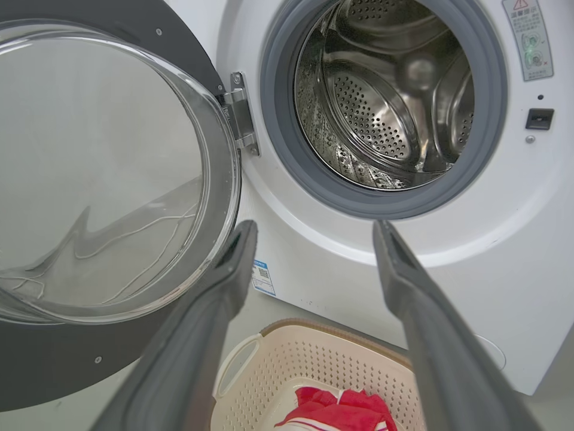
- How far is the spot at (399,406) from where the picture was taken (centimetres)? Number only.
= 45.8
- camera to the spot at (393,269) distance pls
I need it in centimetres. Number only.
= 8.6
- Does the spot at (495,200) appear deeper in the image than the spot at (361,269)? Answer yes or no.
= No.
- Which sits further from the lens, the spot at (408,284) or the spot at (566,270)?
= spot at (566,270)
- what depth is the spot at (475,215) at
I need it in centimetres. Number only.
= 37.5
